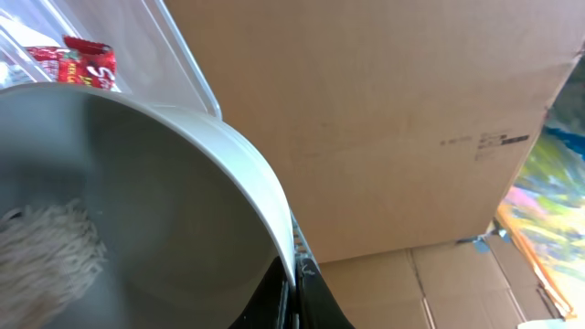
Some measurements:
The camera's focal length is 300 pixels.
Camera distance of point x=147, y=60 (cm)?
It's 32.8 cm away.
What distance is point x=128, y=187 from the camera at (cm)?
The depth is 13.1 cm.
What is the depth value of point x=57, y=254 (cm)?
Depth: 11.4 cm.
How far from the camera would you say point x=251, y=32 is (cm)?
Roughly 55.2 cm from the viewpoint.
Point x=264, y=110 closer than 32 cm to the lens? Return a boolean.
false
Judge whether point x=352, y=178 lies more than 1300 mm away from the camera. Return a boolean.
false
